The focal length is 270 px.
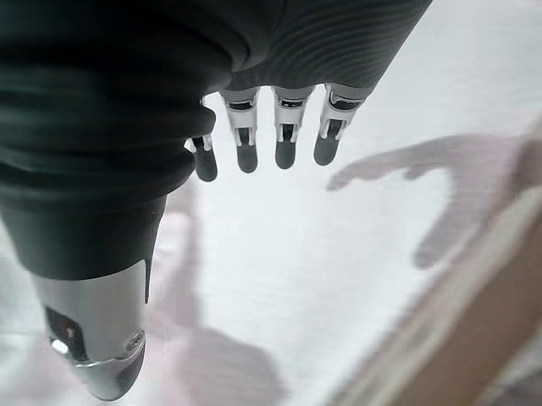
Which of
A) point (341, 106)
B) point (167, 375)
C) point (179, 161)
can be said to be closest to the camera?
point (179, 161)

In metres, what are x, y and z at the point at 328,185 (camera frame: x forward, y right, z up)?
(0.286, 0.078, 0.033)

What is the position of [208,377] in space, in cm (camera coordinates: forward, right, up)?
(25.1, -4.4, -15.3)

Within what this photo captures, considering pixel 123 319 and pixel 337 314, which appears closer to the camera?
pixel 123 319

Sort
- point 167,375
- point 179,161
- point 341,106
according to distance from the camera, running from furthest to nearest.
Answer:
point 167,375 → point 341,106 → point 179,161

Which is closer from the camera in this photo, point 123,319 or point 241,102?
point 123,319

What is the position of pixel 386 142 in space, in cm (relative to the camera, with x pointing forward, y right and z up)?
(29.0, 14.3, 8.0)

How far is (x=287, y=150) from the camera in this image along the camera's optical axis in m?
0.16

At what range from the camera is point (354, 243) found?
0.26 metres

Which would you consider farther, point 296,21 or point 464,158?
point 464,158

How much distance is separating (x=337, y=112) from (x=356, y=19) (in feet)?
0.19

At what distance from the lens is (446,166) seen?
268 mm

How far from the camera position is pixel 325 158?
0.16 metres

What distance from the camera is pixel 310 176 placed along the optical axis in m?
0.29

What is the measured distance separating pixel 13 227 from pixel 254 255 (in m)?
0.23

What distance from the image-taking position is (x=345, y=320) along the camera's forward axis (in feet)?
0.82

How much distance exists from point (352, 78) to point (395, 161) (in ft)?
0.72

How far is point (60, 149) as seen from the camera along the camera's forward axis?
46 mm

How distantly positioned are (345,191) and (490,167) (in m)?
0.15

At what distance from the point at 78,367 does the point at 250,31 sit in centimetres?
9.5

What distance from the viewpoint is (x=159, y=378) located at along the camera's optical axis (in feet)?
0.83

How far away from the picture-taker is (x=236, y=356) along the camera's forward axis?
255mm

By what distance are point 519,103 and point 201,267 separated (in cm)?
38.7
